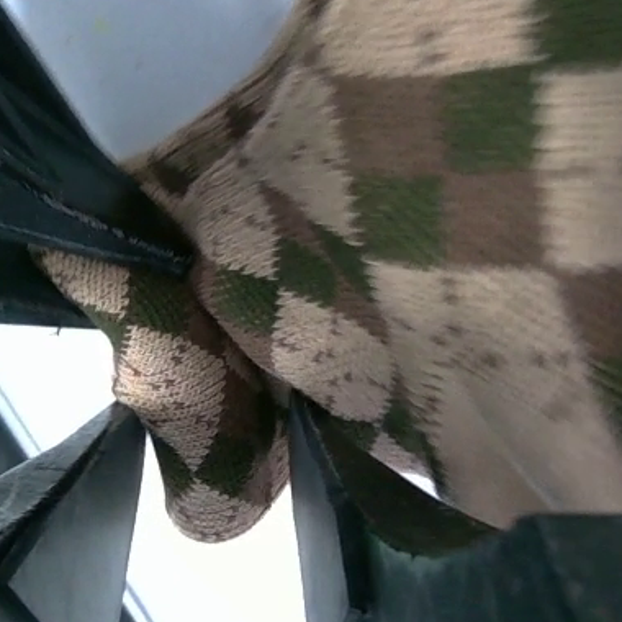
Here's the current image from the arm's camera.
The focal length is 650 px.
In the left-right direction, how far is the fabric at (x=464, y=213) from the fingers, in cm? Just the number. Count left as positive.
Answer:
-3.5
